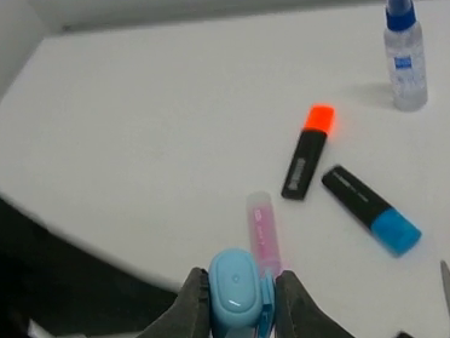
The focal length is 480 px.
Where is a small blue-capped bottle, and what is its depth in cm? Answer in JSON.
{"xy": [405, 56], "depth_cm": 40.1}
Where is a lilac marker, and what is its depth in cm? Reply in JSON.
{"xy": [265, 252], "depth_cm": 41.1}
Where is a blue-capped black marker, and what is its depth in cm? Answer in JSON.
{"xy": [397, 234], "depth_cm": 37.5}
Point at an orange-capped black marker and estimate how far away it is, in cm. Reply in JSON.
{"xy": [319, 120], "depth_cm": 46.7}
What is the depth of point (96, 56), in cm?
71.3
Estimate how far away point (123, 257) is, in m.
0.479
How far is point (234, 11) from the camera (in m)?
0.680
